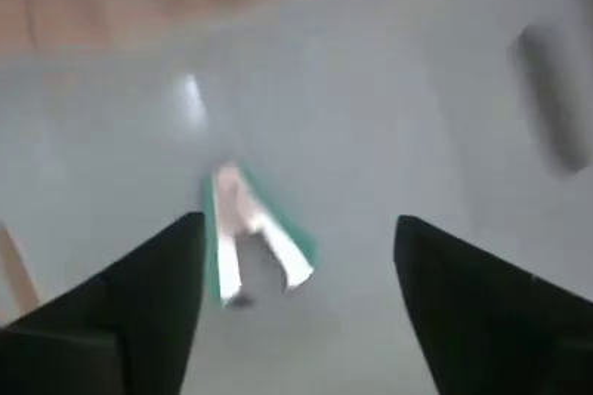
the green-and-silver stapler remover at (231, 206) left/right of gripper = Left
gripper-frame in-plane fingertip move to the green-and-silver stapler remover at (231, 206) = 2.2cm to the left / 3.7cm down
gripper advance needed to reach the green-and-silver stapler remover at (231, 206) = 8.6cm
